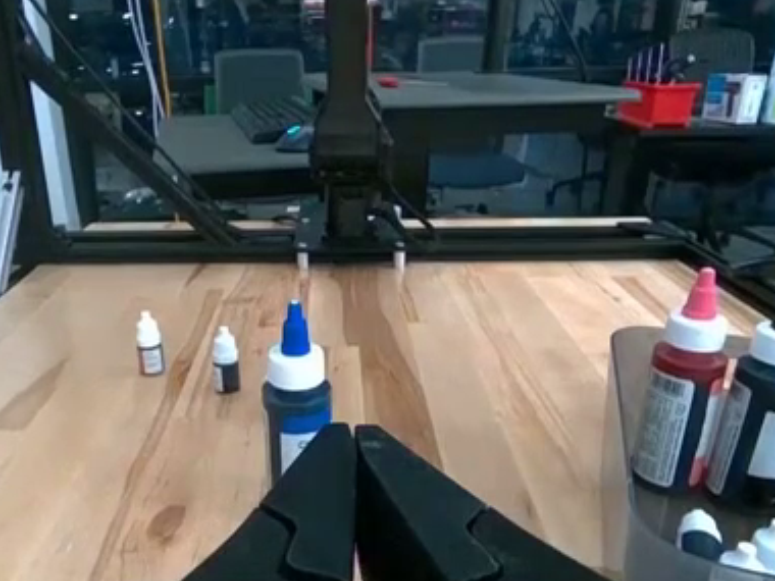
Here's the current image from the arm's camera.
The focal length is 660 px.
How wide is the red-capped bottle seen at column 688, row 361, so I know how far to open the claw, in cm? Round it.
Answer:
4 cm.
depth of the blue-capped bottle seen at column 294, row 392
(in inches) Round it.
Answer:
12 in.
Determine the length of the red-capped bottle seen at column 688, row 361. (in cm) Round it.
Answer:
12 cm.
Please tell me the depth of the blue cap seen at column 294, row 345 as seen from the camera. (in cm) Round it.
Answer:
31 cm.
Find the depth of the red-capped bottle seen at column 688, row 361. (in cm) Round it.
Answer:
33 cm.
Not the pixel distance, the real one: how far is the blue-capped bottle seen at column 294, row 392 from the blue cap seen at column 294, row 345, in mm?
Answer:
22 mm.
